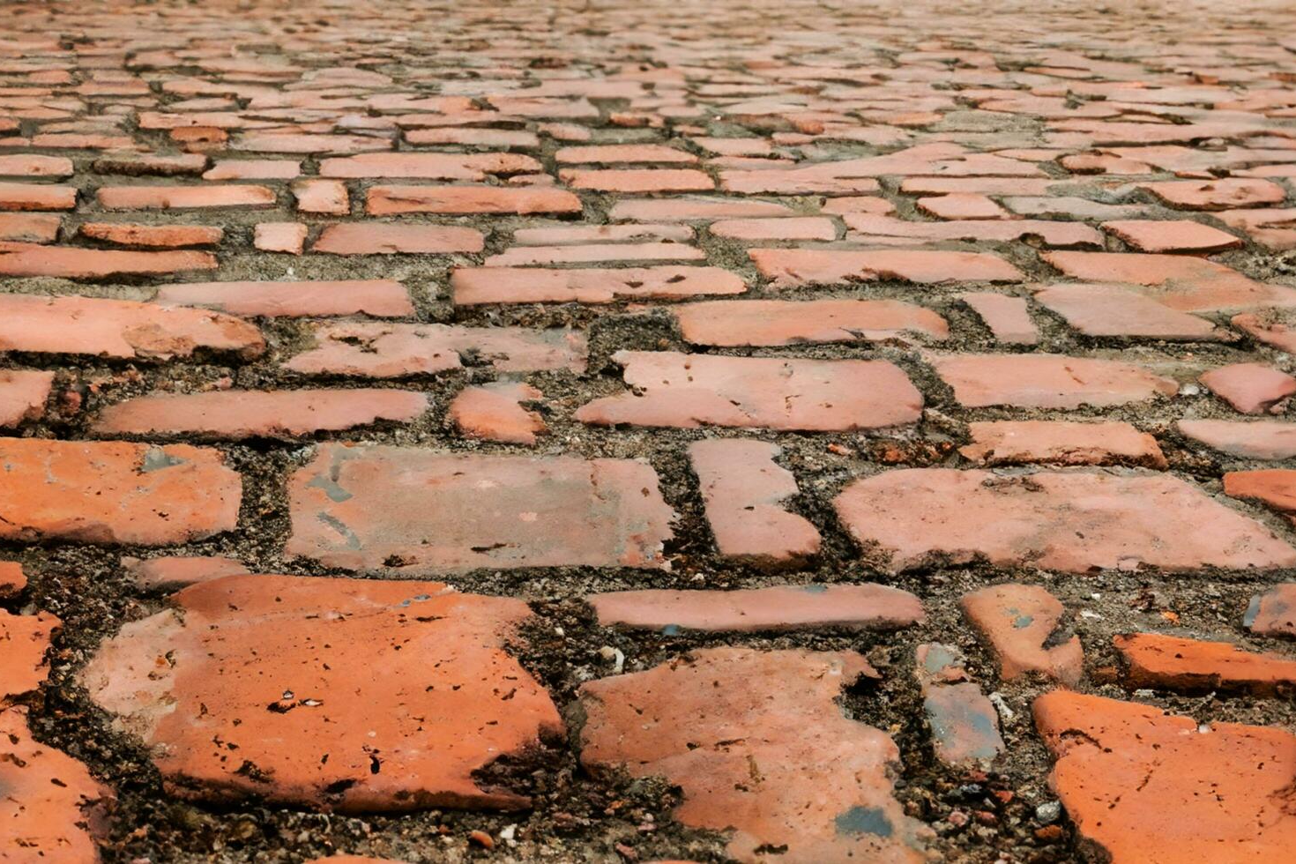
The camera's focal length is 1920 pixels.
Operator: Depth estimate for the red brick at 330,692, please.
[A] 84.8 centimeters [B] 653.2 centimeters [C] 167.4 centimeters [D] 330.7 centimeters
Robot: A
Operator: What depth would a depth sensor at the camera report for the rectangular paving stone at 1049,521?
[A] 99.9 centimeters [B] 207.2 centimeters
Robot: A
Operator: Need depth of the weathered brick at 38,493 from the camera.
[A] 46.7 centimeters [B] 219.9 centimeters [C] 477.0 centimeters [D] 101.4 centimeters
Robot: D
